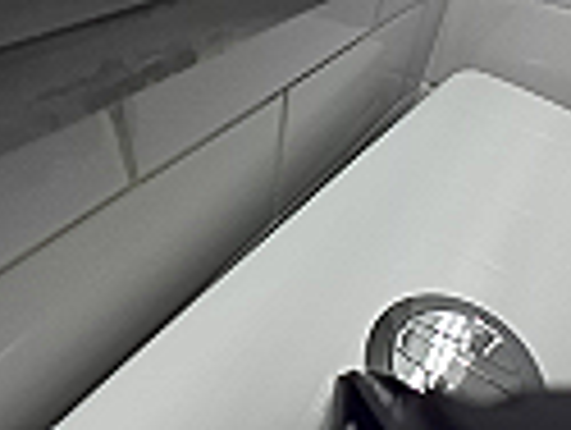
For this image, determine the depth of point column 212, row 331.
15.4 cm
What is the Euclidean distance between point column 212, row 331 and the round chrome flush button at column 459, row 340?
9.3 cm
Given point column 322, row 349 and point column 454, row 281, return the one closer to the camera.
Point column 322, row 349
I'm trying to figure out if point column 372, row 185 or the round chrome flush button at column 459, row 340 is closer to the camera. Which?
The round chrome flush button at column 459, row 340
For this image, determine the depth of point column 116, row 148.
11.6 cm
How far away from the viewer does point column 121, row 308 sit?
15.1 cm
What depth does the camera see point column 157, row 299 at?
16.9 cm
